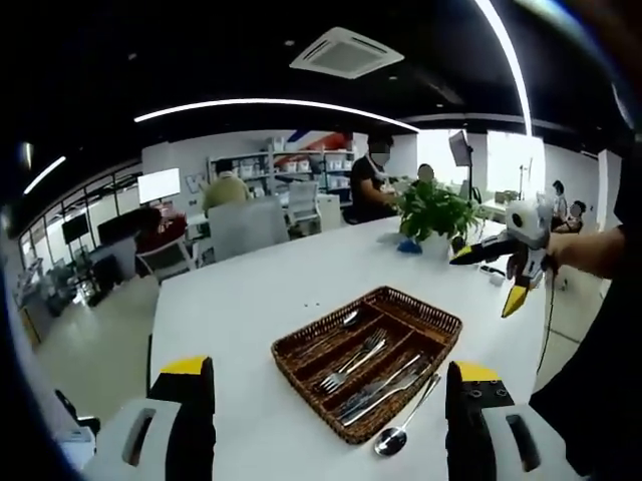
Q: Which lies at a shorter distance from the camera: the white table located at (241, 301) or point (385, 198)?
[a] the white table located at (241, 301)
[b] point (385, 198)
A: [a] the white table located at (241, 301)
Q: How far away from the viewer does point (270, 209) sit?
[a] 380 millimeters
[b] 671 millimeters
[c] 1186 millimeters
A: [c] 1186 millimeters
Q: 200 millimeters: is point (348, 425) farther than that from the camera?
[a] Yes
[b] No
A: [a] Yes
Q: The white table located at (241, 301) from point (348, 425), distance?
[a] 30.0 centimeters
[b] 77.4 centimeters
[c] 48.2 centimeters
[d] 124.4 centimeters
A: [c] 48.2 centimeters
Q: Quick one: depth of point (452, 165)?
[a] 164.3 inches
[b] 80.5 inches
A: [a] 164.3 inches
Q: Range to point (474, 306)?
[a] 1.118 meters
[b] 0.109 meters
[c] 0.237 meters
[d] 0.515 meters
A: [d] 0.515 meters
